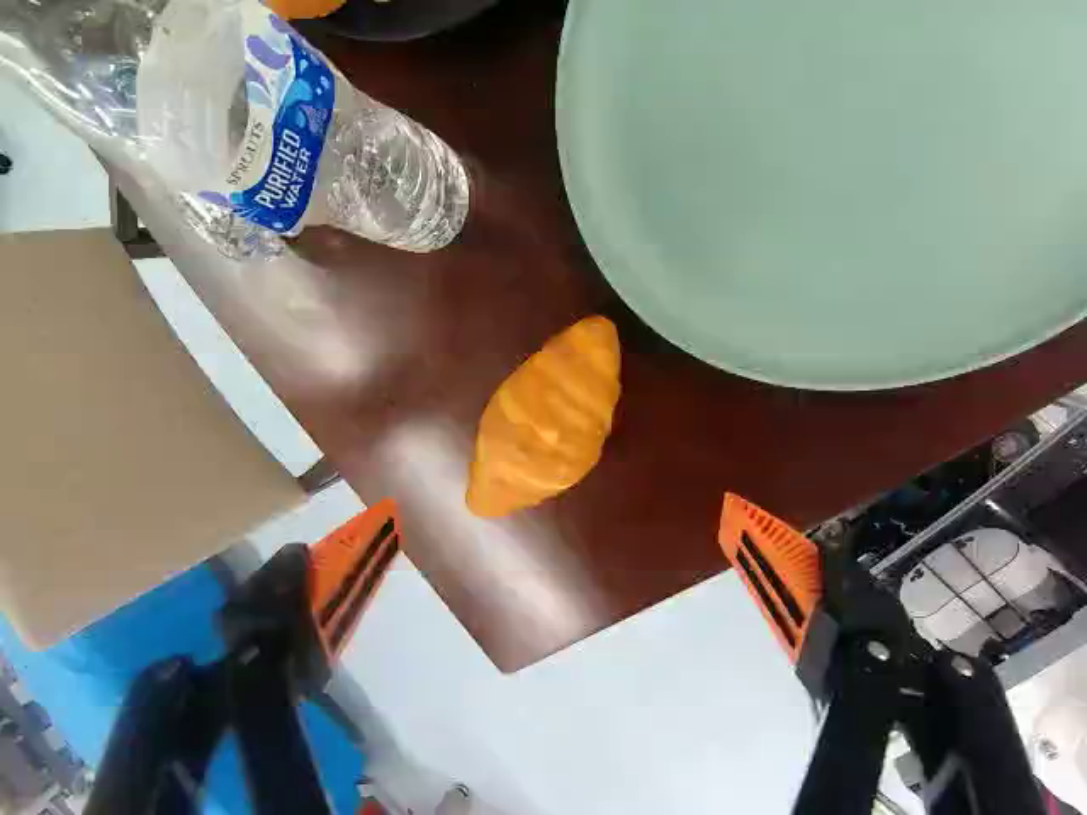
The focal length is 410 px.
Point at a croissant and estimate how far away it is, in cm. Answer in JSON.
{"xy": [546, 425], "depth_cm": 20.5}
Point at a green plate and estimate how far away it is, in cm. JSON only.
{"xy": [827, 191], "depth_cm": 17.4}
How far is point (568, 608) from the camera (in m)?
0.279
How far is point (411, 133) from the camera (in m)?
0.189
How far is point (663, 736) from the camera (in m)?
1.182
